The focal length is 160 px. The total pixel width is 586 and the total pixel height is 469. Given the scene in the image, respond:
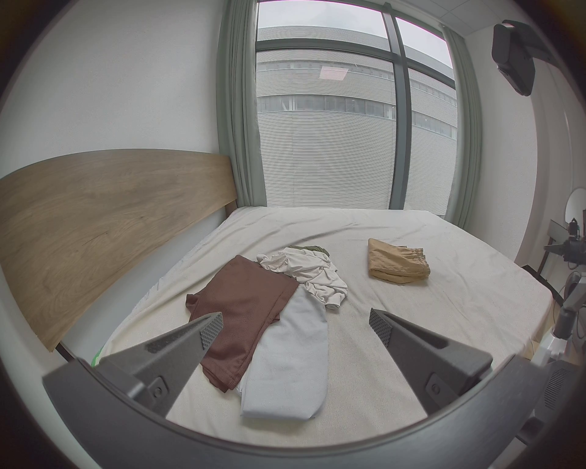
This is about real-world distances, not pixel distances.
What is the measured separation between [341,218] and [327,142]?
75.2 centimetres

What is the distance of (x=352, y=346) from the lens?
0.301m

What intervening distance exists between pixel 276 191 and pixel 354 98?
46.12 inches

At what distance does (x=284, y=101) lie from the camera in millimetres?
1160

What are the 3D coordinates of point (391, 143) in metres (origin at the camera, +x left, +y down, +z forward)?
(-0.986, -0.913, 1.274)

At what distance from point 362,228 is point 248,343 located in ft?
2.800

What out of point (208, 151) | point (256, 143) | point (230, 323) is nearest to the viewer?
point (230, 323)

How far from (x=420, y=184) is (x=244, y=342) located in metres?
1.914

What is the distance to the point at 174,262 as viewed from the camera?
2.012 ft

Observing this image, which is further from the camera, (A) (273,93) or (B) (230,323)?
(A) (273,93)

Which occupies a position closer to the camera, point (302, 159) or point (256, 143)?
point (256, 143)

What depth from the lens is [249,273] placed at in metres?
0.459

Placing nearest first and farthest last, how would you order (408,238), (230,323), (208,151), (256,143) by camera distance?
(230,323), (408,238), (208,151), (256,143)

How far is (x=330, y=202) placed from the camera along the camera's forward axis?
1.500 metres

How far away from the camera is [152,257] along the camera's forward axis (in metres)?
0.489

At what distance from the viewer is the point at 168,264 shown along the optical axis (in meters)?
0.577

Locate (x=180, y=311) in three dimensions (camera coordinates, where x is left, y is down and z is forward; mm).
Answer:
(313, 214, 359)

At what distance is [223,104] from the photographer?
1.023 metres

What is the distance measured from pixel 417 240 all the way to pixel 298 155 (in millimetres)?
1166

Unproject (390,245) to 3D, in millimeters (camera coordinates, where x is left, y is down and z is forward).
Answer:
(-465, 47, 671)

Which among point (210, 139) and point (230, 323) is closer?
point (230, 323)

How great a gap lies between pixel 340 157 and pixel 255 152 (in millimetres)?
771

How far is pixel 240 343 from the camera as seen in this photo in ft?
0.869
